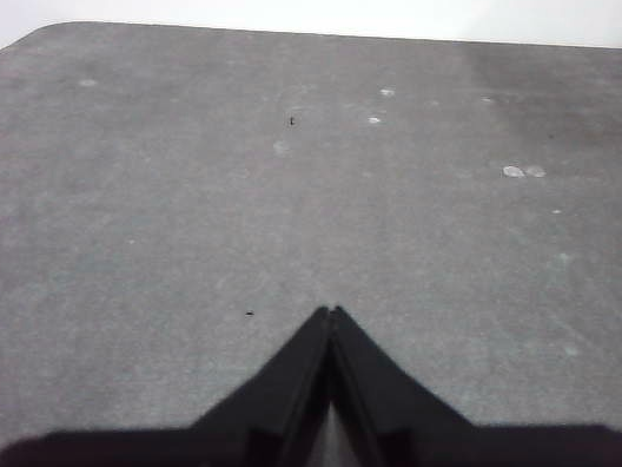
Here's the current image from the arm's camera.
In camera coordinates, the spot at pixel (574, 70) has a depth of 605 millimetres.
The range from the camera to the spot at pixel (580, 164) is 425 millimetres.
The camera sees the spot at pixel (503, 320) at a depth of 285 millimetres.
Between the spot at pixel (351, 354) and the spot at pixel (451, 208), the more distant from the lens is the spot at pixel (451, 208).
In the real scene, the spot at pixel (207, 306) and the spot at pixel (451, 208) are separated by 183 millimetres, point to point.
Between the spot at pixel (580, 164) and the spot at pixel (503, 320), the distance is 207 millimetres.
